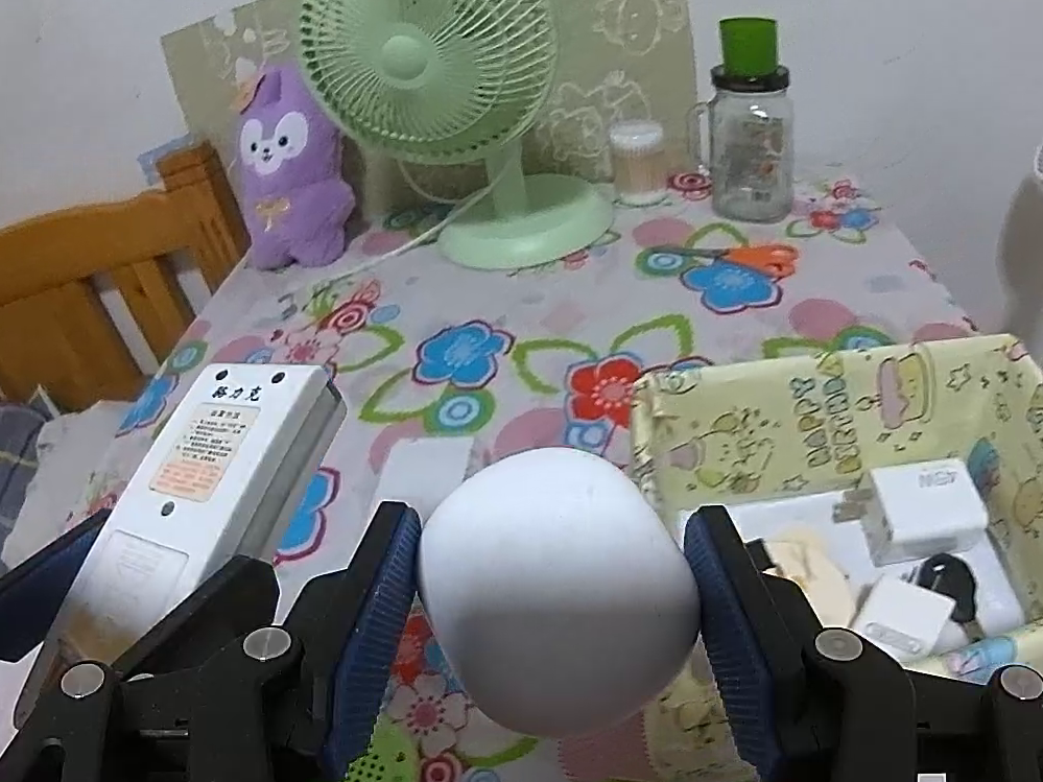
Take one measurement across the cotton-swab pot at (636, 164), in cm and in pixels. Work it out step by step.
True size: about 8.5 cm
Edges: (635, 121), (643, 205)
Size in the image = sqrt((643 - 635)^2 + (205 - 121)^2) = 84 px
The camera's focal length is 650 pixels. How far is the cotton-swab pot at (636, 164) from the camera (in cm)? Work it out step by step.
Distance from the camera = focal length * true size / size in the image = 650 * 8.5 / 84 = 65.8 cm
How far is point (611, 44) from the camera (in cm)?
61.4
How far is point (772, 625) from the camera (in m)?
0.08
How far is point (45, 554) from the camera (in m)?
0.11
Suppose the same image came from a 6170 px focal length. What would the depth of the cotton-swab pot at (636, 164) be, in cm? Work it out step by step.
Distance from the camera = focal length * true size / size in the image = 6170 * 8.5 / 84 = 624.3 cm
